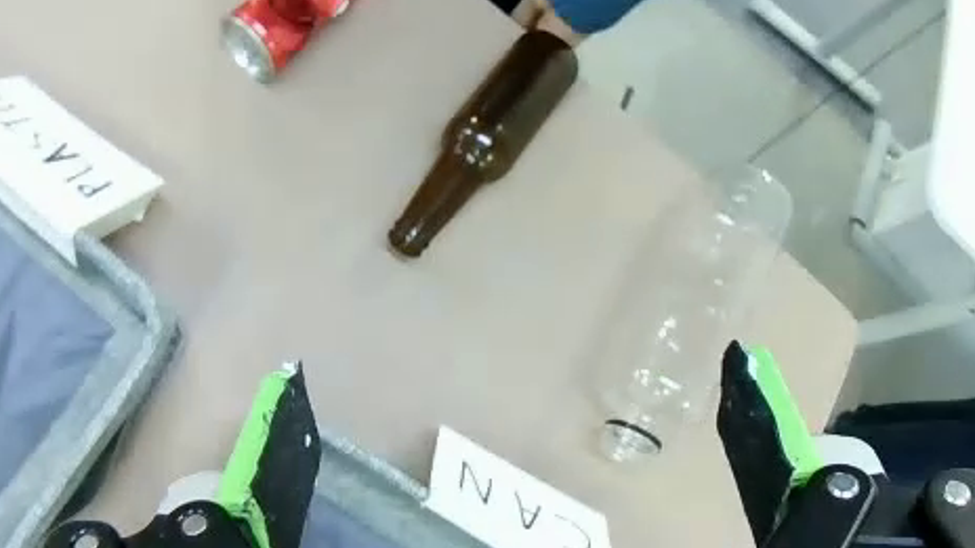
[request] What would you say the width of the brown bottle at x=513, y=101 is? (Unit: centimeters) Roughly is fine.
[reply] 5 centimeters
